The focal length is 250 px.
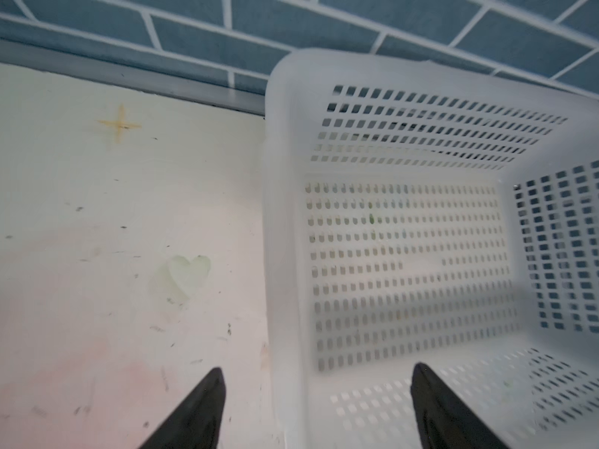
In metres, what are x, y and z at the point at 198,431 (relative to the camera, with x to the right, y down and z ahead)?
(-0.029, 0.056, 0.072)

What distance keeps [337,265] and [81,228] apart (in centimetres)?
22.6

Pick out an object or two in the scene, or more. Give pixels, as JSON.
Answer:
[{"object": "white perforated plastic basket", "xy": [436, 70]}]

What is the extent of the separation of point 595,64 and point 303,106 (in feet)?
0.831

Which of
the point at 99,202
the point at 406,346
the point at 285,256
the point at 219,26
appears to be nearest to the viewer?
the point at 285,256

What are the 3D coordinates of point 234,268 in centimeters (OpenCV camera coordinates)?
(-5.9, 3.8, 23.7)

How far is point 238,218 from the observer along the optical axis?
0.247m

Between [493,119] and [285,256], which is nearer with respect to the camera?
[285,256]

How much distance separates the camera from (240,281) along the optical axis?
0.236 m

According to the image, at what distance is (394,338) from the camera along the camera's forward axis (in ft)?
0.846

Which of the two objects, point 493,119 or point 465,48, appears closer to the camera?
point 465,48

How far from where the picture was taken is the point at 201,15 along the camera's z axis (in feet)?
0.636

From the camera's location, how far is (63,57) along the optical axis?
23.9 centimetres

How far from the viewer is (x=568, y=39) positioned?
19.0cm

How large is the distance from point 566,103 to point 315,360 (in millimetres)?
324

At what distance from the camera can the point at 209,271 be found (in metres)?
0.232

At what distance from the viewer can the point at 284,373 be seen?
0.439ft

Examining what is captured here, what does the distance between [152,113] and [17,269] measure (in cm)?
15.8
